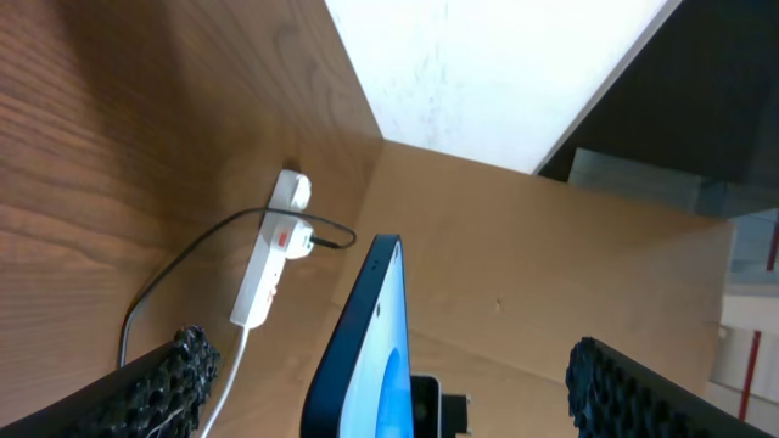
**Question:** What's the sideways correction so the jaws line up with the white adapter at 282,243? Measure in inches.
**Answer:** left 5 inches

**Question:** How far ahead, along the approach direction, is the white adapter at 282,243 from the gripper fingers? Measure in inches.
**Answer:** 14 inches

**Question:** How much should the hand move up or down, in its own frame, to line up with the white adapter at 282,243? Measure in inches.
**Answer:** down 6 inches

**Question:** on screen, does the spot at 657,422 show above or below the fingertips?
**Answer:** below

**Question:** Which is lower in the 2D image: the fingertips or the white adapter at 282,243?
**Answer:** the fingertips

